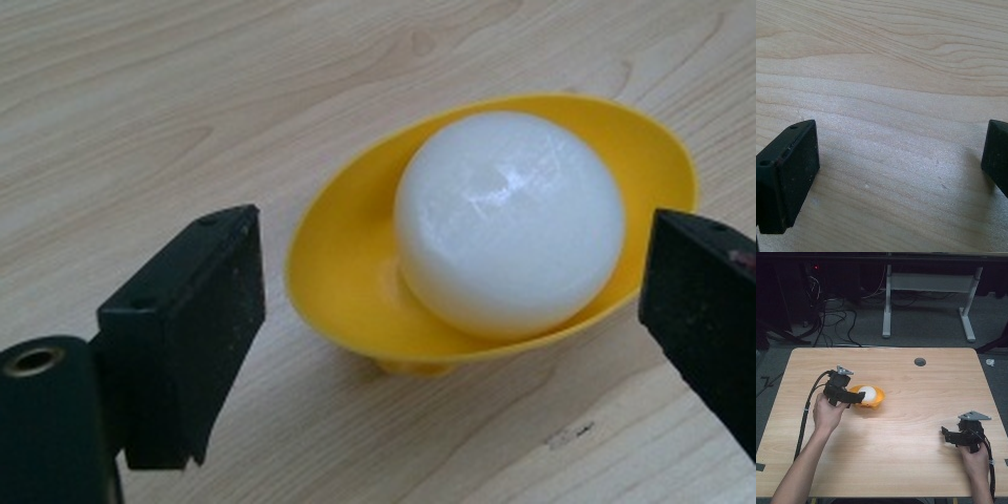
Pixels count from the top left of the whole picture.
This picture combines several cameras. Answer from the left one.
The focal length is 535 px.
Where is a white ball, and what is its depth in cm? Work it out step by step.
Pixel: (509, 220)
Edge pixels: (426, 143), (585, 302)
Apparent size = sqrt((585 - 426)^2 + (302 - 143)^2) = 225 px
True size: about 6.2 cm
Distance = focal length * true size / apparent size = 535 * 6.2 / 225 = 14.7 cm
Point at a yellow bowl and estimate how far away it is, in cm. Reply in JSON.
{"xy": [359, 267], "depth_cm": 17.1}
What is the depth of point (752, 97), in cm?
24.6
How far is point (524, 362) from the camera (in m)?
0.190
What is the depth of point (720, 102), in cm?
24.4
